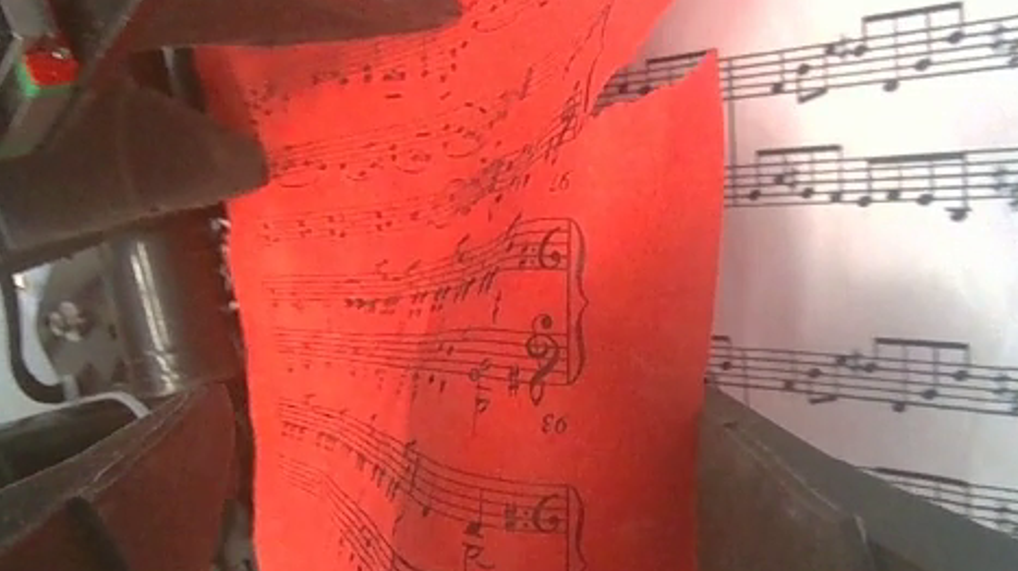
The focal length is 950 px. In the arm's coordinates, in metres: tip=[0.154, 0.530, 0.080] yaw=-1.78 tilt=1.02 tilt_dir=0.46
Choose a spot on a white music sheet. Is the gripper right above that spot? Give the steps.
White music sheet: pixel (931, 186)
Where the gripper would land: (624, 340)
Gap right in the picture ≈ 0.056 m
Gap up in the picture ≈ 0.032 m
Picture right, in the arm's axes = (cos(yaw), sin(yaw)) = (cos(-1.78), sin(-1.78)) = (-0.208, -0.978)
Picture up, in the arm's axes = (-sin(yaw), cos(yaw)) = (0.978, -0.208)
Move = gap right * picture right + gap up * picture up = 0.056 * (-0.208, -0.978) + 0.032 * (0.978, -0.208) = (0.020, -0.061) m
New position = tip + move = (0.154, 0.530) + (0.020, -0.061) = (0.174, 0.469) m
Length of the move = sqrt(0.020^2 + (-0.061)^2) = 0.064 m
Lined up (within 0.02 m)? 0.064 >= 0.02, so no
